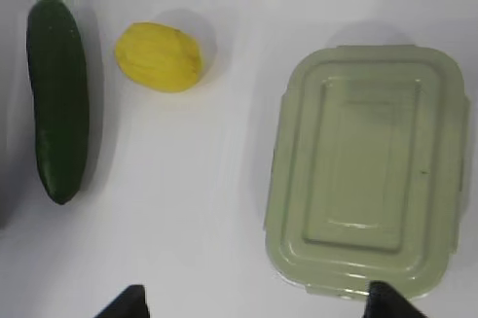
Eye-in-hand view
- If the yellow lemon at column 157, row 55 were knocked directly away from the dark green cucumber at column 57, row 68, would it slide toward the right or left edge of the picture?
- right
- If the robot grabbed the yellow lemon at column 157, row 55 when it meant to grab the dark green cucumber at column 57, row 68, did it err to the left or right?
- right
